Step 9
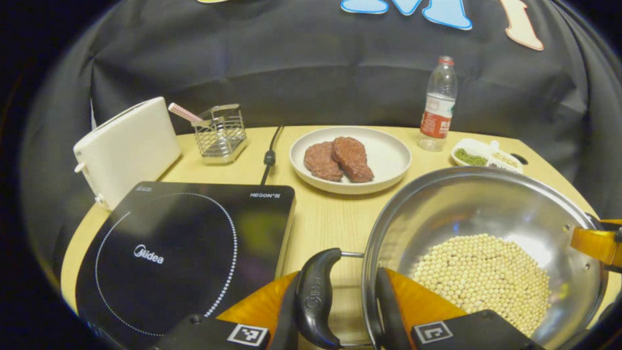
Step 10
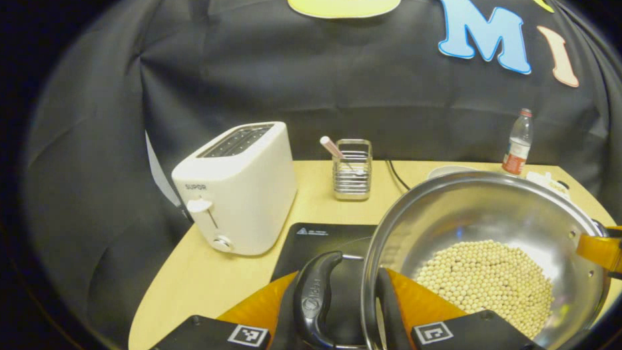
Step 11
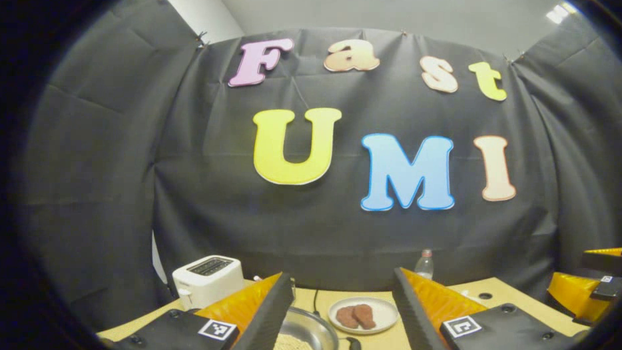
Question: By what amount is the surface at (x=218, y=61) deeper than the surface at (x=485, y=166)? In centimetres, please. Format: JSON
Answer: {"value_cm": 27.8}

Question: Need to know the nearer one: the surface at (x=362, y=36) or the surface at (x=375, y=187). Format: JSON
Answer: {"value": "surface at (x=375, y=187)"}

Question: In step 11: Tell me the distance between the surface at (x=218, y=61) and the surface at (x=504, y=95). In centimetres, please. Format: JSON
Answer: {"value_cm": 161.7}

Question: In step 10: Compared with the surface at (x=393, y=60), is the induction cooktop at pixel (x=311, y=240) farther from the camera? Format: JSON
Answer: {"value": false}

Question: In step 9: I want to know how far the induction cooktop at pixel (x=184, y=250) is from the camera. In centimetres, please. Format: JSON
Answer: {"value_cm": 16.5}

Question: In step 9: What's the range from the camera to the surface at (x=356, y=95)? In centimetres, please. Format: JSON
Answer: {"value_cm": 51.1}

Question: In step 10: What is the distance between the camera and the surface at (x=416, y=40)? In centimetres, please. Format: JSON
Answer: {"value_cm": 40.8}

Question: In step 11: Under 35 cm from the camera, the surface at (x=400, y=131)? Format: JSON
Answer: {"value": false}

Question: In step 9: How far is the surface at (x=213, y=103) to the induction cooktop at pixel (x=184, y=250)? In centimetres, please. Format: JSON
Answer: {"value_cm": 50.9}

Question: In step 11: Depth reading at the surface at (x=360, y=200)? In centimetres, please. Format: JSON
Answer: {"value_cm": 75.7}

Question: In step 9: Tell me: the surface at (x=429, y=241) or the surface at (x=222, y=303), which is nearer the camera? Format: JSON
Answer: {"value": "surface at (x=222, y=303)"}

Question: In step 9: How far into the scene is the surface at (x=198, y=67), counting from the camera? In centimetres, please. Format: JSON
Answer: {"value_cm": 46.3}

